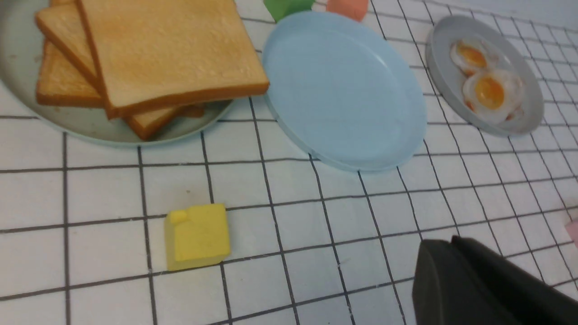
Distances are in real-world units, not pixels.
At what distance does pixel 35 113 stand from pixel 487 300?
0.998 feet

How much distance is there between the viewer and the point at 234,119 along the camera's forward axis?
367 millimetres

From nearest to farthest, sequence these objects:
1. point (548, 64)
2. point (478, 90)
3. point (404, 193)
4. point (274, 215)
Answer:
point (274, 215)
point (404, 193)
point (478, 90)
point (548, 64)

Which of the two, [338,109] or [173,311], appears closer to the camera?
[173,311]

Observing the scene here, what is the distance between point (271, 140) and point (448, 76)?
0.29 meters

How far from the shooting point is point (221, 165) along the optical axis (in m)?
0.34

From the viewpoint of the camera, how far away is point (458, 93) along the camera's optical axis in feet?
1.73

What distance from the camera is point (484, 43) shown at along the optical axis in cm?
61.9

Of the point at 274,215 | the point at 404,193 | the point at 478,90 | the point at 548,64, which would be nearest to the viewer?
the point at 274,215

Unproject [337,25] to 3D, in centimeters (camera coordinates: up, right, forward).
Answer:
(16.3, 5.2, 46.6)

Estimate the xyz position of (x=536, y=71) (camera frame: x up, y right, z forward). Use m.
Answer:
(0.156, 0.396, 0.662)

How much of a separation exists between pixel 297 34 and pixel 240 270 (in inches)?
10.34

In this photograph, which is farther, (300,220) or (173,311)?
(300,220)

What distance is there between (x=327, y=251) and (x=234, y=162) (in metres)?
0.11

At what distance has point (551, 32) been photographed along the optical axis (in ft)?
2.48

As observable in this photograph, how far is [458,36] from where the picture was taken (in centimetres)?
59.1

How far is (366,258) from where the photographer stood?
35.9 centimetres

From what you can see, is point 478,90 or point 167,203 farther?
point 478,90

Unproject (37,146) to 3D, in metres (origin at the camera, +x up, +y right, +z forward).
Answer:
(0.015, -0.178, 0.287)

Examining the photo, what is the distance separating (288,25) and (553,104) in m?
0.46

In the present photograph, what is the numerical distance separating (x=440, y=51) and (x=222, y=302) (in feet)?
1.46

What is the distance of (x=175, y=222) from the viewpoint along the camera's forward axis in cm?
26.7

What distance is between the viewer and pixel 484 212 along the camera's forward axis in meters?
0.45
